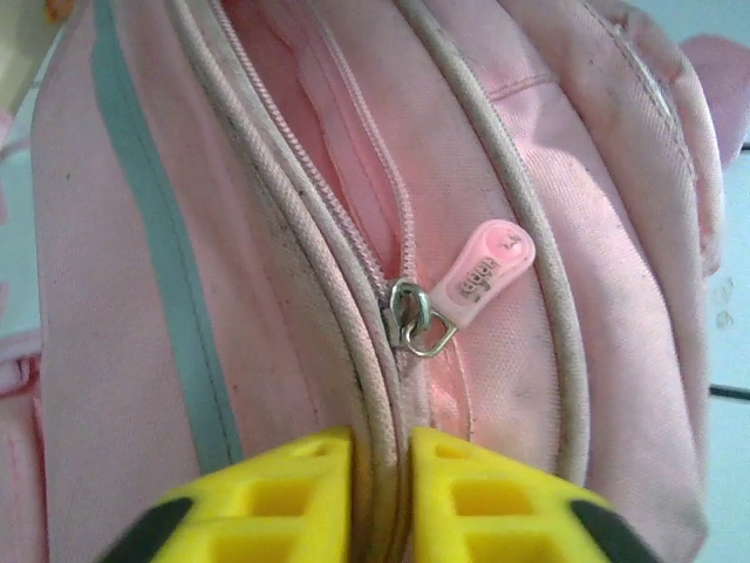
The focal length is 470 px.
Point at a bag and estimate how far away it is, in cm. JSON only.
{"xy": [270, 176], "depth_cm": 9.0}
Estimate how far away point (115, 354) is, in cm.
14.4
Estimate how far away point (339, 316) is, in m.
0.086
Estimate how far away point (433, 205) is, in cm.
10.5
